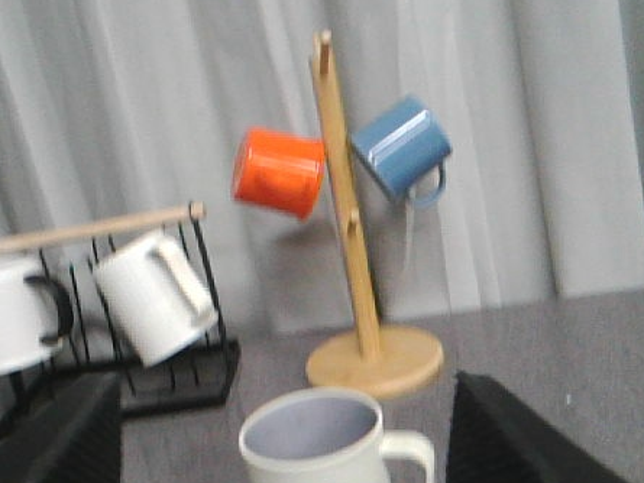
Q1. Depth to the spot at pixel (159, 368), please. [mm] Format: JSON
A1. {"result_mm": 758}

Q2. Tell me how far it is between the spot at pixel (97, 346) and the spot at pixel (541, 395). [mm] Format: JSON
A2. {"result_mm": 499}

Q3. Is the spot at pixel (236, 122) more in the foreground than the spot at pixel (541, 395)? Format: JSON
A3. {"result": false}

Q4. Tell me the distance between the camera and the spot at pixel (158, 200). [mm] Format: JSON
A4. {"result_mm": 812}

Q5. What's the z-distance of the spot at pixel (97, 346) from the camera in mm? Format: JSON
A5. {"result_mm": 823}

